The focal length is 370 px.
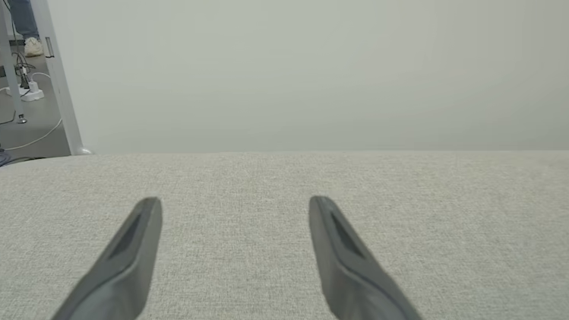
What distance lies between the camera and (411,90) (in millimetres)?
696

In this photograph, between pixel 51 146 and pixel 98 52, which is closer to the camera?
pixel 98 52

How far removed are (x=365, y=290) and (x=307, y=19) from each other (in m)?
0.600

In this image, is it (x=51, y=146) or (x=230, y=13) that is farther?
(x=51, y=146)

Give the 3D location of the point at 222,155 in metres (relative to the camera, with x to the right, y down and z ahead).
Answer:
(-0.076, -0.006, 0.452)

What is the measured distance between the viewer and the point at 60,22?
22.87 inches

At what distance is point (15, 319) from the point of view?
0.701 ft

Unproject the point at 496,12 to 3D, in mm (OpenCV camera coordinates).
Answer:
(326, -229, 645)

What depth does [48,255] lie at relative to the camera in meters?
0.267

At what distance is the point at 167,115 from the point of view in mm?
678

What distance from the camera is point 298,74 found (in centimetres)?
66.3

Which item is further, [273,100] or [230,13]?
[273,100]

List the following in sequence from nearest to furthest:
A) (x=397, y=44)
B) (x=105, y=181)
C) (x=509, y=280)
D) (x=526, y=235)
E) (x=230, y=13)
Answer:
(x=509, y=280) < (x=526, y=235) < (x=105, y=181) < (x=230, y=13) < (x=397, y=44)

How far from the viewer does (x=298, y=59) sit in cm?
65.1

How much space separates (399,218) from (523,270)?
0.091 m

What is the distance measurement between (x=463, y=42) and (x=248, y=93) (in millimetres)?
358

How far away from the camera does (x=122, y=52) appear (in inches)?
24.21

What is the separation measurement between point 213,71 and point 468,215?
45.9 centimetres

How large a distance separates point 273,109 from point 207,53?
0.156 meters

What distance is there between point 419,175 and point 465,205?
6.3 cm

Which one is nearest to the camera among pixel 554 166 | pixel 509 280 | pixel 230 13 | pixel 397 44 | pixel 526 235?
pixel 509 280

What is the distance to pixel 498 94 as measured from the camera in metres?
0.714

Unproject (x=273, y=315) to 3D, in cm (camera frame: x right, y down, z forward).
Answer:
(-0.6, 10.0, 23.5)
